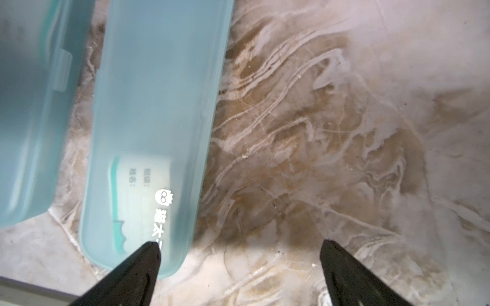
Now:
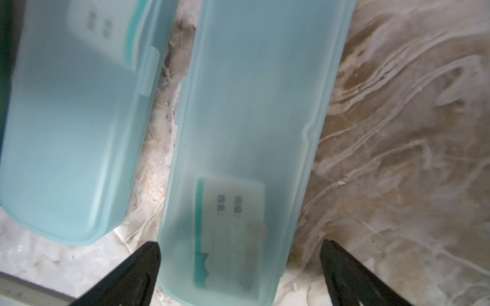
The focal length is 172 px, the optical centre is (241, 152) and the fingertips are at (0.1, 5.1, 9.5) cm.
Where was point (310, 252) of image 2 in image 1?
[223, 218]
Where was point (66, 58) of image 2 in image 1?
out of view
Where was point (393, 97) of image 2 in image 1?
[279, 83]
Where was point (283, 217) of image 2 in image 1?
[186, 184]
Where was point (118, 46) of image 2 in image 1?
[32, 48]
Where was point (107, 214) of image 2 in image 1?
[28, 196]
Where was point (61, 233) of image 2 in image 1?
out of view
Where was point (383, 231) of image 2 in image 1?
[281, 196]
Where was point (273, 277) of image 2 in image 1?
[182, 237]
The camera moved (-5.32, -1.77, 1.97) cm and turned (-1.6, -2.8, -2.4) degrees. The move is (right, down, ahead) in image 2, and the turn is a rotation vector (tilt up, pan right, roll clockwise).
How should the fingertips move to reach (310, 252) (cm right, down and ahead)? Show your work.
In image 1: (223, 218)
Lens distortion: small
Without the rotation = (223, 218) rotated by (1.6, 2.8, 2.4) degrees = (229, 212)
Parallax in x = 229 - 310 = -81 px
Pixels from centre = 229 - 241 = -12 px
Depth = (focal length * move right - pixels from centre * move ahead) / parallax = (172 * (-5.32) - (-12) * 1.97) / (-81) = (-915.04 - (-23.64)) / (-81) = -891.4 / (-81) = 11.0 cm
Right of the camera ≈ 4.4 cm
Down from the camera ≈ 6.0 cm
From the fingertips = (right, down, depth) - fingertips = (4.4, 6.0, 11.0) - (0.1, 5.1, 9.5) = (4.3, 0.9, 1.5) cm
If I closed now, would that point be between the fingertips? maybe
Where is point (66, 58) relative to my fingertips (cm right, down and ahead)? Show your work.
In image 1: out of view, so can't triangulate
Depth by eye ≈ 9.6 cm
Right of the camera ≈ -9.8 cm
Down from the camera ≈ -4.9 cm
From the fingertips = (right, down, depth) - fingertips = (-9.8, -4.9, 9.6) - (0.1, 5.1, 9.5) = (-9.9, -10.0, 0.1) cm
If I closed now, would that point be between the fingertips? no
